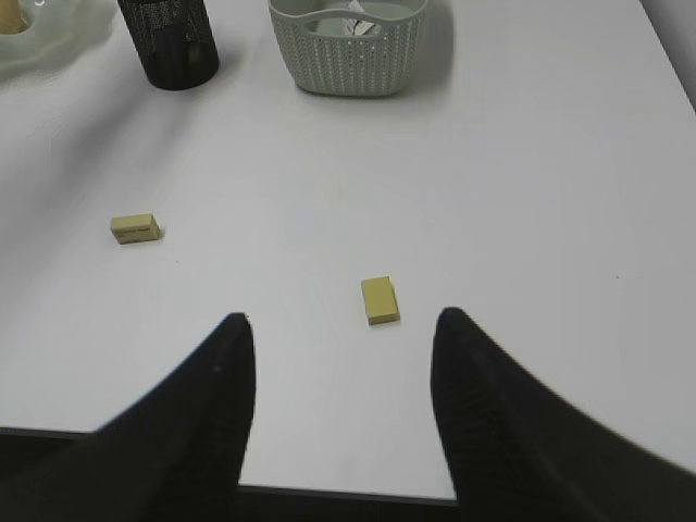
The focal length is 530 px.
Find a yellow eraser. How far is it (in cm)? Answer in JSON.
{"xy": [377, 290], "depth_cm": 37.6}
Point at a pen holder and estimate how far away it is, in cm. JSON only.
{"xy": [170, 29], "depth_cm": 50.7}
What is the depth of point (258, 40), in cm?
59.6
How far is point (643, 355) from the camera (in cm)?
34.9
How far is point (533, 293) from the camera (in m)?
0.38
